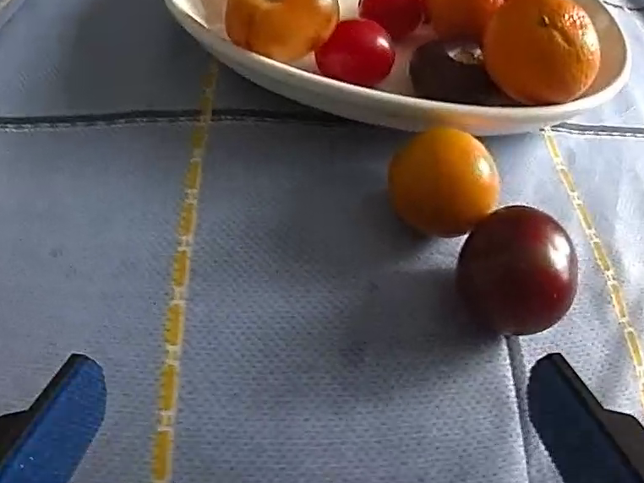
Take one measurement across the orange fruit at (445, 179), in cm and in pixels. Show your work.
Real size ≈ 3.7 cm
Endpoints: (401, 217), (484, 147)
Size in the image = √((484 - 401)² + (217 - 147)²) = 109 px
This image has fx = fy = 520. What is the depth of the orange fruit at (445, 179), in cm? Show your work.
Distance = focal length · real size / size in the image = 520 · 3.7 / 109 = 17.7 cm
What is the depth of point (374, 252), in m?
0.179
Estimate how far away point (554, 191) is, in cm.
20.7
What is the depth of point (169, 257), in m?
0.171
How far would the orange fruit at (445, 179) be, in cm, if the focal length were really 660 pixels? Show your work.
Distance = focal length · real size / size in the image = 660 · 3.7 / 109 = 22.4 cm
